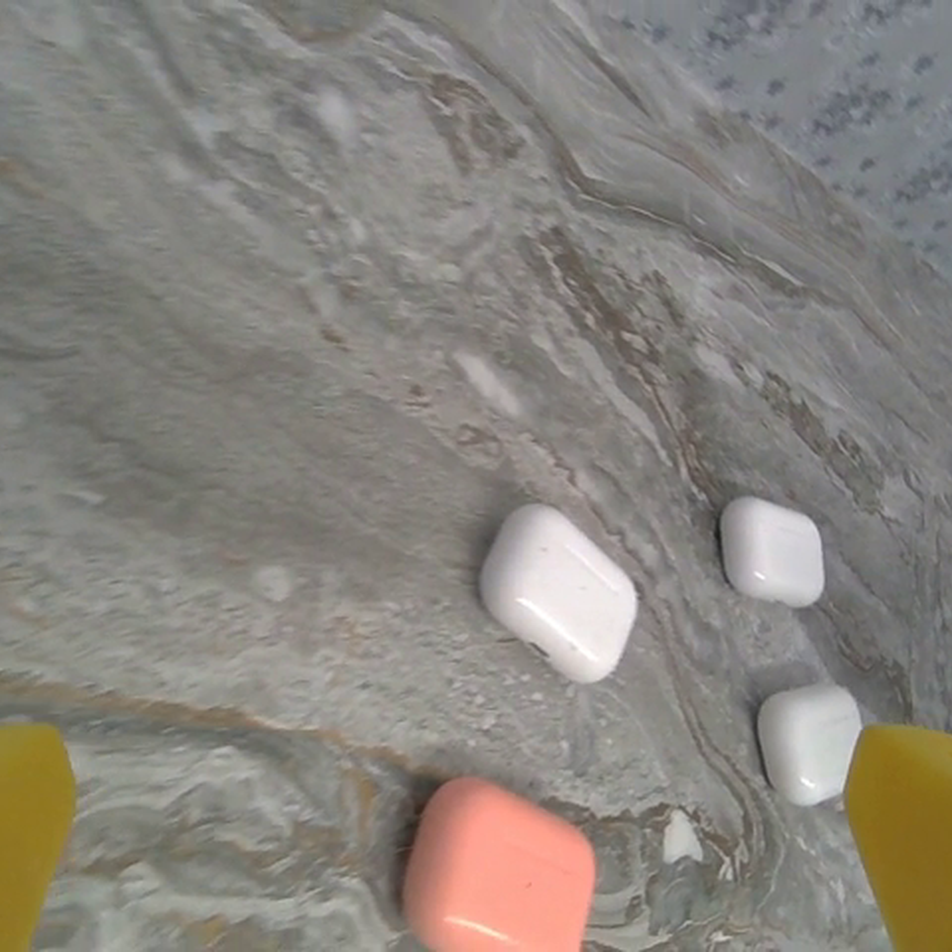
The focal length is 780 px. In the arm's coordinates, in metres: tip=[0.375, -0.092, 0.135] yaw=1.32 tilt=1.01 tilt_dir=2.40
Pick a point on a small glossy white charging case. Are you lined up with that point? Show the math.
Small glossy white charging case: at (562, 595)
Spot straight below the gripper: (155, 784)
Gap right in the picture ≈ 0.114 m
Gap up in the picture ≈ 0.057 m
Picture right, in the arm's axes = (cos(yaw), sin(yaw)) = (cos(1.32), sin(1.32)) = (0.248, 0.969)
Picture up, in the arm's axes = (-sin(yaw), cos(yaw)) = (-0.969, 0.248)
Move = gap right × picture right + gap up × picture up = 0.114 × (0.248, 0.969) + 0.057 × (-0.969, 0.248) = (-0.027, 0.125) m
New position = tip + move = (0.375, -0.092) + (-0.027, 0.125) = (0.348, 0.033) m
Distance to move = √((-0.027)² + 0.125²) = 0.128 m
Lined up (within 0.02 m)? 0.128 ≥ 0.02, so no
